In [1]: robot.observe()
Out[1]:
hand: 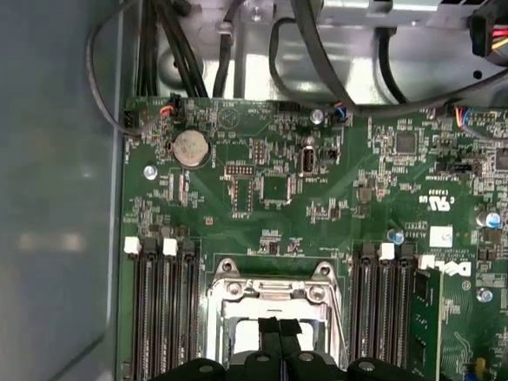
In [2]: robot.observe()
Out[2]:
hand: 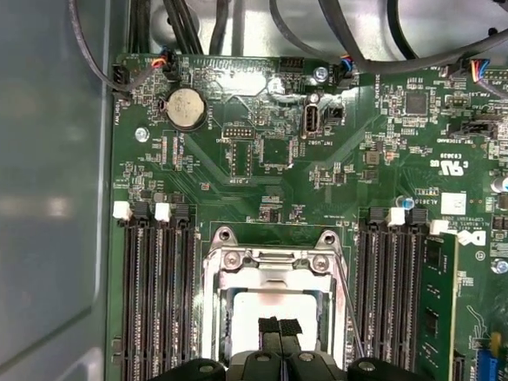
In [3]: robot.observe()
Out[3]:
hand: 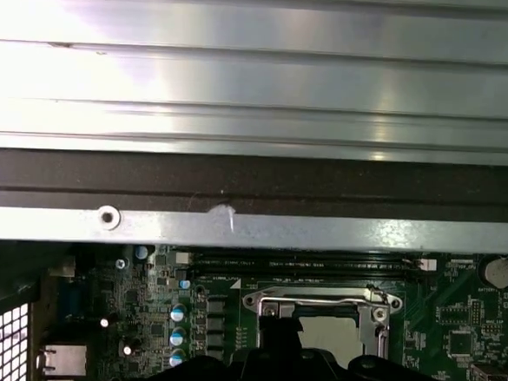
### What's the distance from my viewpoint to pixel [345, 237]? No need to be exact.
3 inches

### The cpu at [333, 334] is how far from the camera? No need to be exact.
8 inches

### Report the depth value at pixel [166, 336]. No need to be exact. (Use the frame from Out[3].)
8 inches

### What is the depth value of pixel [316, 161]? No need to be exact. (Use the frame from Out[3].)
3 inches

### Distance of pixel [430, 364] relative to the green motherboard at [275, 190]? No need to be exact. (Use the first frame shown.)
5 inches

